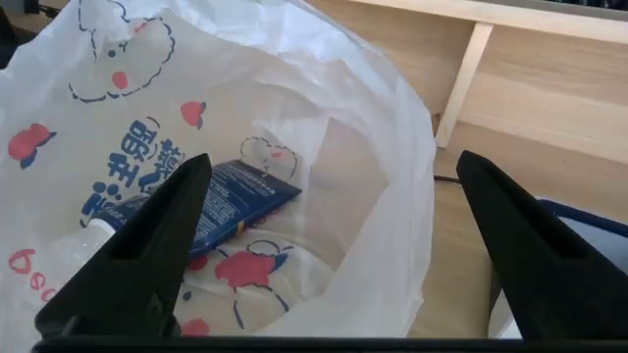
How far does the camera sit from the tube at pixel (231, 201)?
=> approximately 10.6 in
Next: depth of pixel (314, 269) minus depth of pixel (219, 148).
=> approximately -3.3 in
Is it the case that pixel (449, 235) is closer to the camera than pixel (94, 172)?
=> no
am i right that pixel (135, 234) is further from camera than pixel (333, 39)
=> no
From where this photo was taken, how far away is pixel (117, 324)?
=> approximately 2.4 in
